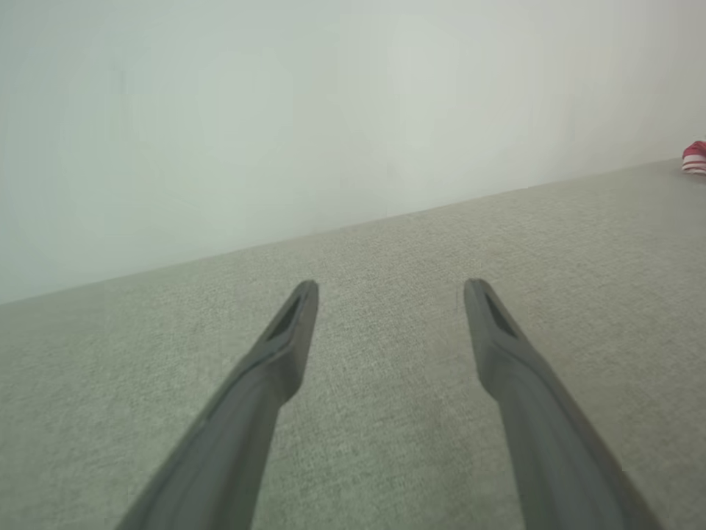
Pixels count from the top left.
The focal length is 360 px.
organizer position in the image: no organizer in view
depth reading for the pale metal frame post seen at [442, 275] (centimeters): not in view
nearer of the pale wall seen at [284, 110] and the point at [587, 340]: point at [587, 340]
